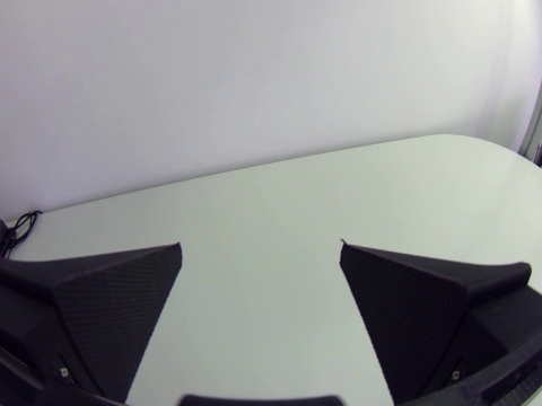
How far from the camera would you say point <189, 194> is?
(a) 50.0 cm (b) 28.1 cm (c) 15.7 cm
(a) 50.0 cm
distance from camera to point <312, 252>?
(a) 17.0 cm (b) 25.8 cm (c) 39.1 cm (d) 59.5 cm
(c) 39.1 cm
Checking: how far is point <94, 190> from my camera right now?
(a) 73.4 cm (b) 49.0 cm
(b) 49.0 cm
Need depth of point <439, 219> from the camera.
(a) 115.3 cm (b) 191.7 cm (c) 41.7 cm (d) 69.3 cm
(c) 41.7 cm
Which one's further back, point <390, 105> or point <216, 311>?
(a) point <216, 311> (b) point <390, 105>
(b) point <390, 105>
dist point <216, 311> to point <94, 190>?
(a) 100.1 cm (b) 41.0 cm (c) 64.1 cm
(b) 41.0 cm
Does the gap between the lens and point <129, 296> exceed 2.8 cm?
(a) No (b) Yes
(b) Yes
